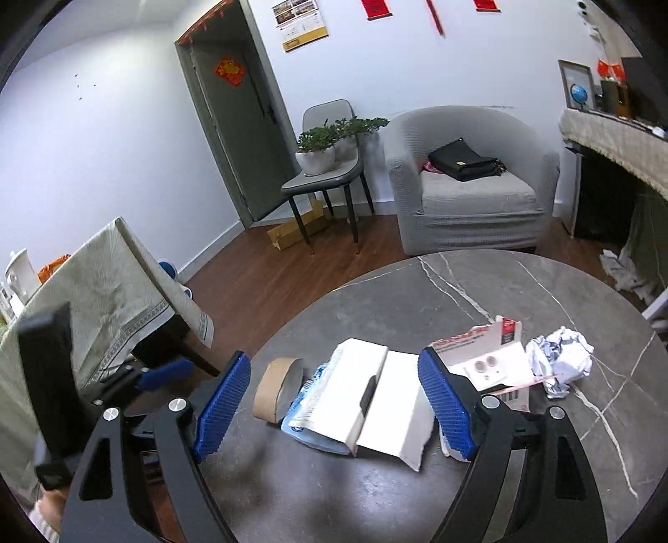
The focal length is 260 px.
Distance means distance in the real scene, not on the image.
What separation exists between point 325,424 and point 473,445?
0.328ft

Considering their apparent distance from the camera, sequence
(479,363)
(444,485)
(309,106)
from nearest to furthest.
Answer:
(444,485) < (479,363) < (309,106)

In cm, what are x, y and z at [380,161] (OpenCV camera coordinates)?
(29.9, -75.1, 147.2)

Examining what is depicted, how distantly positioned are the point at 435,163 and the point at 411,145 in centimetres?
17.5

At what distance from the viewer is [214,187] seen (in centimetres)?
199.9

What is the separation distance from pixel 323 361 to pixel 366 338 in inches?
1.89

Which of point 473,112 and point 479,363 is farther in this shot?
point 473,112

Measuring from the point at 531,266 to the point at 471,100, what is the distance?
1319 millimetres

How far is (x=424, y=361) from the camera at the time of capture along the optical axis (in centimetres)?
10.5

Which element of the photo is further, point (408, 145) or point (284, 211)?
point (284, 211)

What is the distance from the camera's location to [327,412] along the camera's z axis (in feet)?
0.472

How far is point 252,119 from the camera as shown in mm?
2126

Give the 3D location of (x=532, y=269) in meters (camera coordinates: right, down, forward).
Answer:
(0.242, -0.015, 0.242)

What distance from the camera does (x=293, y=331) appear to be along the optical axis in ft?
0.922

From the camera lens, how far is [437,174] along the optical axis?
1.031 metres

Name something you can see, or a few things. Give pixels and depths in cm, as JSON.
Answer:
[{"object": "round grey marble-look table", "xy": [480, 288], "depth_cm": 24.9}, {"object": "folded white paper sheet", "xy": [376, 397], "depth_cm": 14.7}]

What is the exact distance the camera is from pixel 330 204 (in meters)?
1.717

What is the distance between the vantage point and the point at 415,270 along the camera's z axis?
0.306m
